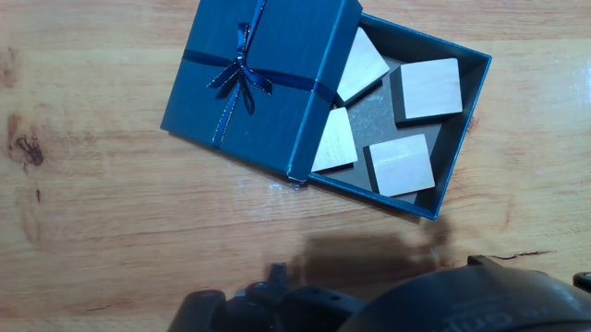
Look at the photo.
Operator: checking depth order, the surface at 22,45 or the surface at 331,35 nearer the camera?
Robot: surface at 331,35
Operator: Please verify whether the lens is less than 20 cm from the surface at 373,233. Return a boolean.
Robot: false
Operator: the depth at the surface at 138,112? I need it in centimetres. Leave out the unit.
Robot: 42.5
Operator: What's the front-to-back distance from the surface at 229,124 to the surface at 37,283, relative to the camera? I need it in centimetres. Leave out the unit.
Robot: 7.0
Operator: Measure the straight-line distance from the surface at 373,233 to the surface at 331,35. I need it in centimetres. Leave out the unit.
Robot: 20.6
Operator: What is the distance between the camera and the surface at 146,101? I need it in centimetres. Leave out the unit.
Robot: 42.5
Operator: How far would I have to move to get from the surface at 138,112 to the surface at 229,124 in a straight line? I need it in centimetres. Leave out the unit.
Robot: 12.4
